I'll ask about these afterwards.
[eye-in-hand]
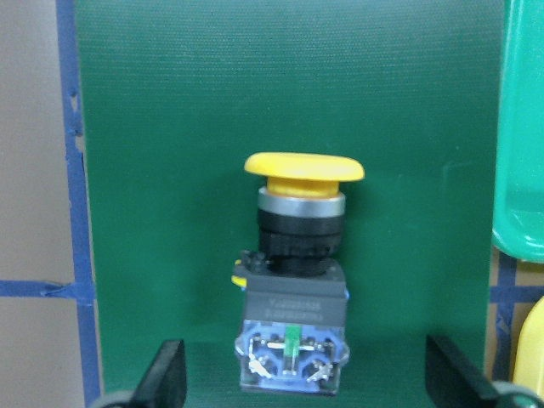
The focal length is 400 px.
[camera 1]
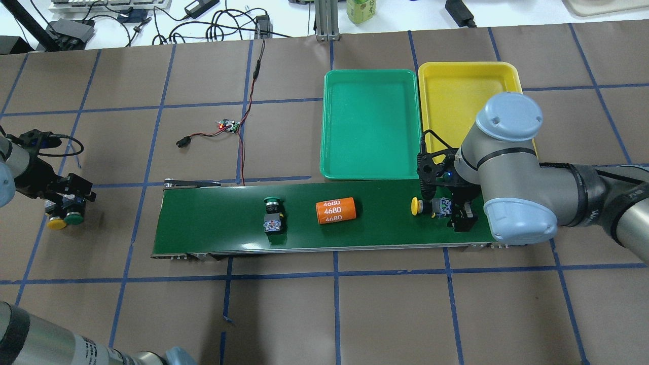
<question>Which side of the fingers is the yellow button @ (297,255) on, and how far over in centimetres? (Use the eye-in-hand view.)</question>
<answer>0.4 cm left, approximately.</answer>
